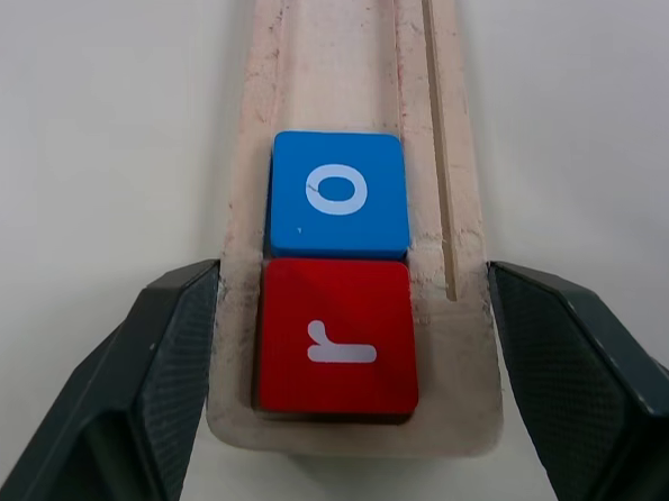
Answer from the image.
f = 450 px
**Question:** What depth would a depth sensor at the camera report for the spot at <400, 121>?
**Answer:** 4.6 inches

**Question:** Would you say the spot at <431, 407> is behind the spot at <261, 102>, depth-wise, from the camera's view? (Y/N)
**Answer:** N

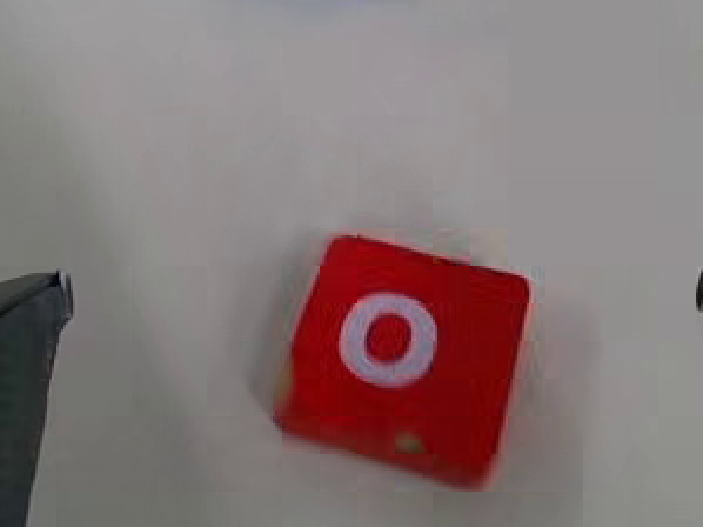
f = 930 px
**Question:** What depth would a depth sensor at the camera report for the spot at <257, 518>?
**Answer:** 4.9 inches

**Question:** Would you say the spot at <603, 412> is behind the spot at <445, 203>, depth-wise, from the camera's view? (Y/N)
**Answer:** N

